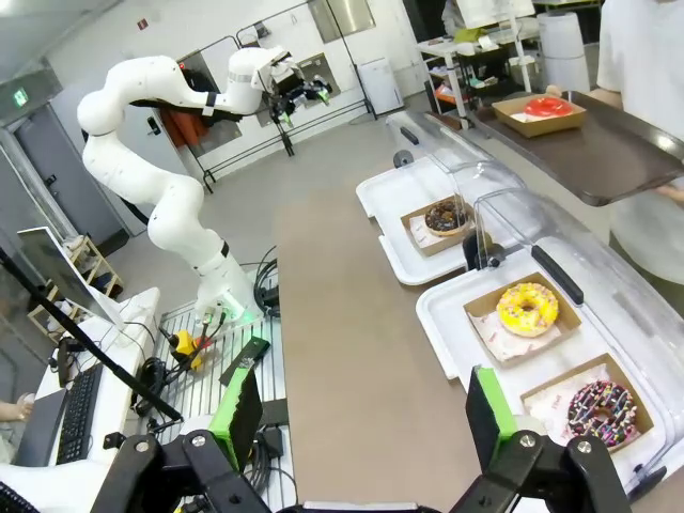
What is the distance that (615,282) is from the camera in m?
0.51

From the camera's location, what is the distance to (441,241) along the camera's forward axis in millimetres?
731

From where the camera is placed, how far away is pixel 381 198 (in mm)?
979

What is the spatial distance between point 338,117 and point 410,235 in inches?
150.82

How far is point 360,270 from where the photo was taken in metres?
0.81

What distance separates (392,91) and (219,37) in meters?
1.97

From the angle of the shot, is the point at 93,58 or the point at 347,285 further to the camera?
the point at 93,58

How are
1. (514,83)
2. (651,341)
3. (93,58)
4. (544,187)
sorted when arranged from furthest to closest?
(93,58), (514,83), (544,187), (651,341)

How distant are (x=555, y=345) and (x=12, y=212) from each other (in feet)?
12.35

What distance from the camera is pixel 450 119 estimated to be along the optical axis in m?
3.29

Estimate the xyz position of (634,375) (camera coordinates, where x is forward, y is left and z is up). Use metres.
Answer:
(0.407, -0.397, -0.149)

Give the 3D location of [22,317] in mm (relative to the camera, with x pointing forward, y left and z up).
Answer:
(2241, 2470, -398)

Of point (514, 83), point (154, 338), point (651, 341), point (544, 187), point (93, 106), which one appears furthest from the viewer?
point (514, 83)

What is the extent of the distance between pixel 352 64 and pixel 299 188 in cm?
181.6

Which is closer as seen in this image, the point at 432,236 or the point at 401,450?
the point at 401,450

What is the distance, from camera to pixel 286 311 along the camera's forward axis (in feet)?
2.62

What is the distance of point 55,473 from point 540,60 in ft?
12.58

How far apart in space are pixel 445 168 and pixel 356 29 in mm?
3970

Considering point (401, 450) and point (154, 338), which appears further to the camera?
point (154, 338)

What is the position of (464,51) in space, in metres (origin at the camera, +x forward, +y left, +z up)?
(2.701, -0.980, 1.734)

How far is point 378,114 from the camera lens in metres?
4.08

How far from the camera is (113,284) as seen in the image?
10.410ft

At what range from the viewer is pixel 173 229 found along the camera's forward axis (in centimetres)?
87.5
